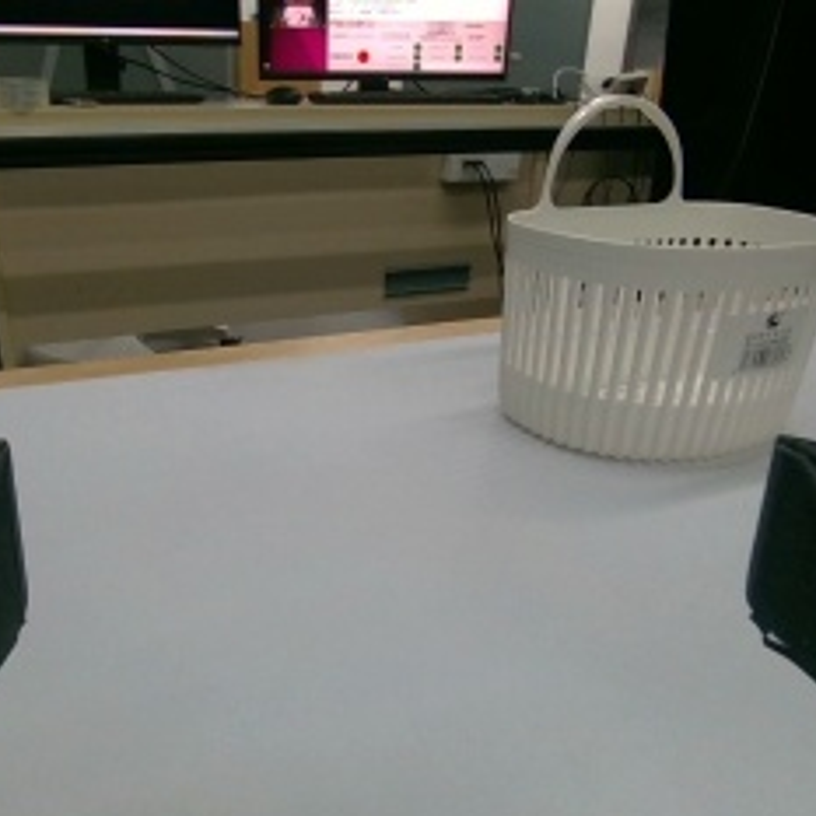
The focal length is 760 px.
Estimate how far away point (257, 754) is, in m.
0.201
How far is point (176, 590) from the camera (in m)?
0.266
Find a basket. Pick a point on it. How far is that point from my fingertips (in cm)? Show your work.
Where the fingertips would meet: at (367, 470), depth ≈ 11.4 cm
Basket: at (667, 323), depth ≈ 32.2 cm
Forward = object depth - fingertip depth = 32.2 - 11.4 = 20.8 cm
Right of the fingertips ≈ 14.5 cm
Down from the fingertips ≈ -4.9 cm
Straight-line distance = √(forward² + right² + down²) = √(20.8² + 14.5² + (-4.9)²) = 25.8 cm
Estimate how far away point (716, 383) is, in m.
0.332
